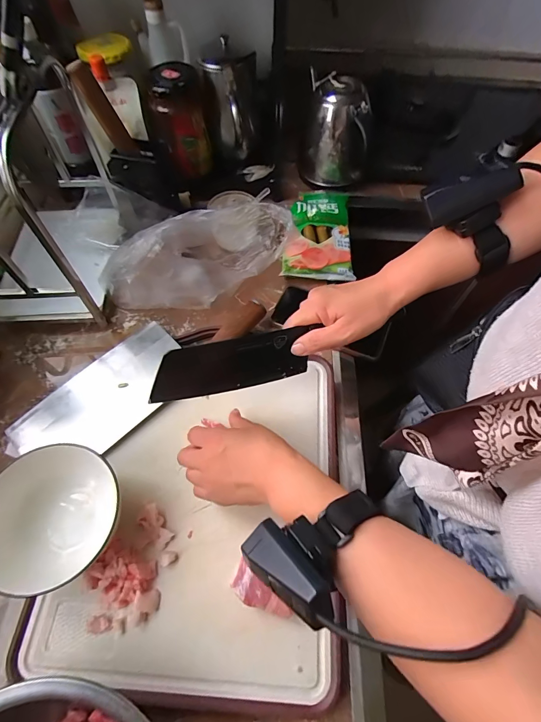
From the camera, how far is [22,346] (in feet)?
1.628

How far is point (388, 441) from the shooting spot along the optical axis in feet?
0.968

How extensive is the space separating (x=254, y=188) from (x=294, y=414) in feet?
1.396

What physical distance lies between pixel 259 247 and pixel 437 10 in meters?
0.767

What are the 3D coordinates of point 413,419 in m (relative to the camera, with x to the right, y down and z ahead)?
(0.198, 0.081, 0.488)

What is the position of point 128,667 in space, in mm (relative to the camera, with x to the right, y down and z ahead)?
(-129, 279, 321)

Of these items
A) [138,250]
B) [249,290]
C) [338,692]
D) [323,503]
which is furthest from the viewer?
[249,290]

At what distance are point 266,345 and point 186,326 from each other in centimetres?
20.9

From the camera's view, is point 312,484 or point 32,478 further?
point 32,478

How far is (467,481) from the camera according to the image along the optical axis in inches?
9.69

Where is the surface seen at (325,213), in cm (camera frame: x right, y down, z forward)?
(9.4, -25.0, 59.8)

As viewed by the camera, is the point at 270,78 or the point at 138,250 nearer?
the point at 138,250

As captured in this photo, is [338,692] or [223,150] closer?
[338,692]

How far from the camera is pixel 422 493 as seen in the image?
1.018ft

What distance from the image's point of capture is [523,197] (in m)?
0.298

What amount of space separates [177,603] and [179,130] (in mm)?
660

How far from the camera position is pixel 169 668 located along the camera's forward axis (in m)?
0.320

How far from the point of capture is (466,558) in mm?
294

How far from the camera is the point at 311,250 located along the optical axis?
55.2 cm

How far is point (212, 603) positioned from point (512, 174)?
18.33 inches

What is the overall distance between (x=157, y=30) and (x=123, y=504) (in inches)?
27.18

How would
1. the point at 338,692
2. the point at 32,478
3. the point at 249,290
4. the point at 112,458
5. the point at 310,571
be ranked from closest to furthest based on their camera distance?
1. the point at 310,571
2. the point at 338,692
3. the point at 32,478
4. the point at 112,458
5. the point at 249,290

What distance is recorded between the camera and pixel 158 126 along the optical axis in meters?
0.567
